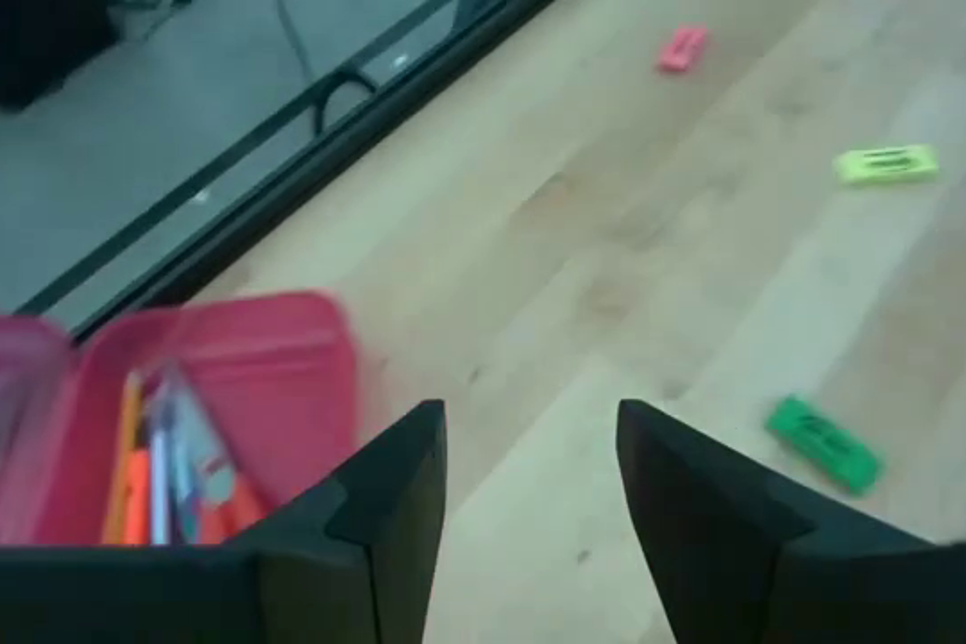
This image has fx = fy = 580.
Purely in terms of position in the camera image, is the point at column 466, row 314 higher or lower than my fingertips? Higher
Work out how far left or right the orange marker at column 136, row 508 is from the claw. Left 17.3cm
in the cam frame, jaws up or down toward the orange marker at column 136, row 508 Down
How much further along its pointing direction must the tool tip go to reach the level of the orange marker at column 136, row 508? 12.7cm
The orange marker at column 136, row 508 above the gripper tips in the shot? No
